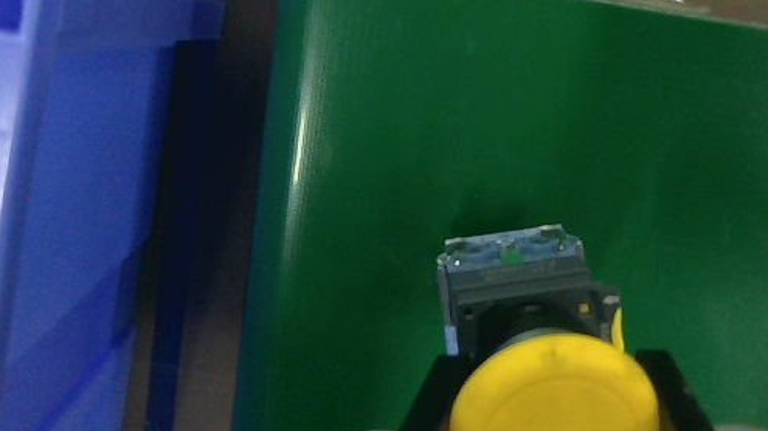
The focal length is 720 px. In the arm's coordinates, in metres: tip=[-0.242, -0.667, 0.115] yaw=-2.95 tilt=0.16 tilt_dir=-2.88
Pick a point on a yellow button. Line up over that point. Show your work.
Yellow button: pixel (553, 416)
Going straight down, the gripper lands at: (547, 397)
Error right in the image ≈ -0.007 m
Error up in the image ≈ 0.016 m, after correcting for the viewing angle (in raw pixels, the point is below the landing spot)
Image right, in the arm's axes = (cos(yaw), sin(yaw)) = (cos(-2.95), sin(-2.95)) = (-0.982, -0.190)
Image up, in the arm's axes = (-sin(yaw), cos(yaw)) = (0.190, -0.982)
Move = error right × image right + error up × image up = -0.007 × (-0.982, -0.190) + 0.016 × (0.190, -0.982) = (0.010, -0.014) m
Target = tip + move = (-0.242, -0.667) + (0.010, -0.014) = (-0.232, -0.681) m
Distance to move = √(0.010² + (-0.014)²) = 0.017 m
Lined up before the move (within 0.02 m)? 0.017 < 0.02, so yes
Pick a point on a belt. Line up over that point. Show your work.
Belt: pixel (643, 168)
Going straight down, the gripper lands at: (547, 397)
Error right in the image ≈ 0.039 m
Error up in the image ≈ 0.044 m
Image right, in the arm's axes = (cos(yaw), sin(yaw)) = (cos(-2.95), sin(-2.95)) = (-0.982, -0.190)
Image up, in the arm's axes = (-sin(yaw), cos(yaw)) = (0.190, -0.982)
Move = error right × image right + error up × image up = 0.039 × (-0.982, -0.190) + 0.044 × (0.190, -0.982) = (-0.030, -0.051) m
Target = tip + move = (-0.242, -0.667) + (-0.030, -0.051) = (-0.272, -0.718) m
Distance to move = √((-0.030)² + (-0.051)²) = 0.059 m
Lined up before the move (within 0.02 m)? 0.059 ≥ 0.02, so no
